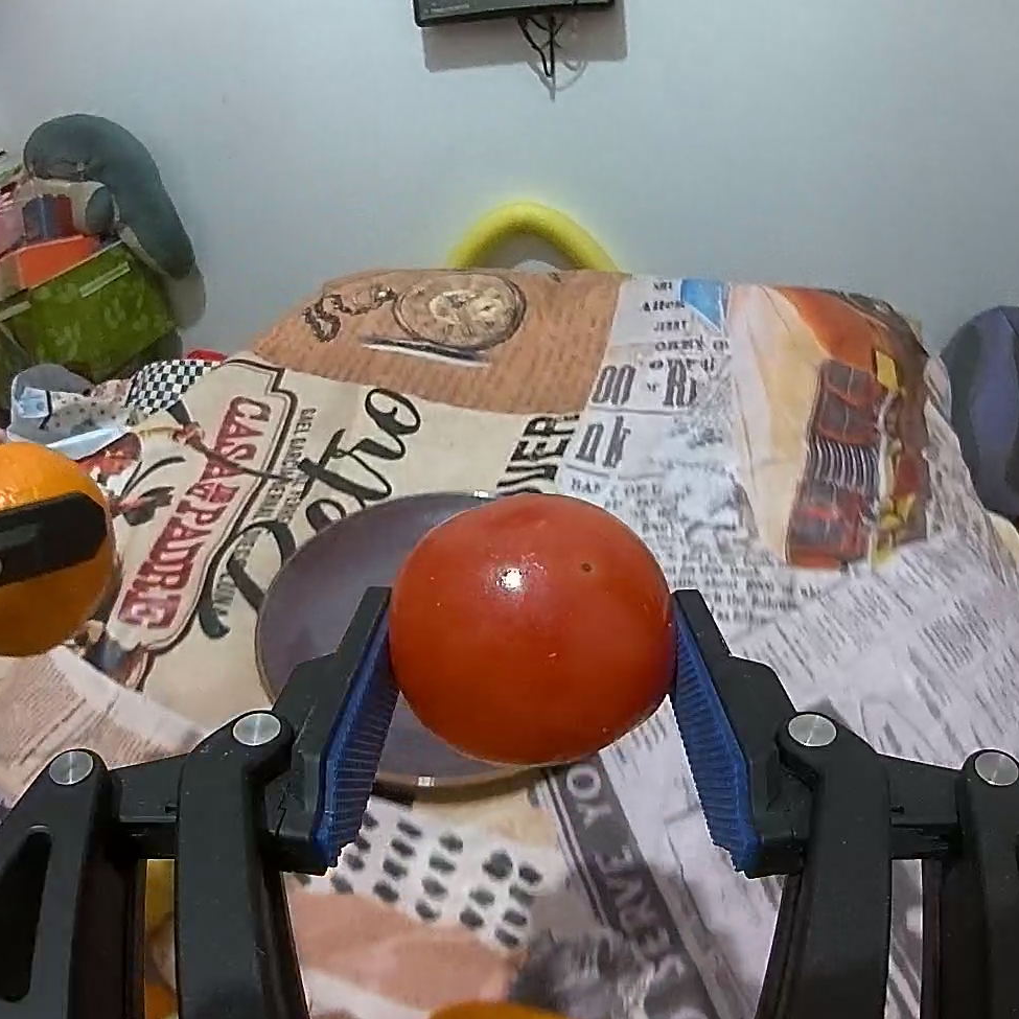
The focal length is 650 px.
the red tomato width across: 4.5 cm
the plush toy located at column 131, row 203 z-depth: 127.8 cm
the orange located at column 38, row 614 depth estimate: 13.3 cm
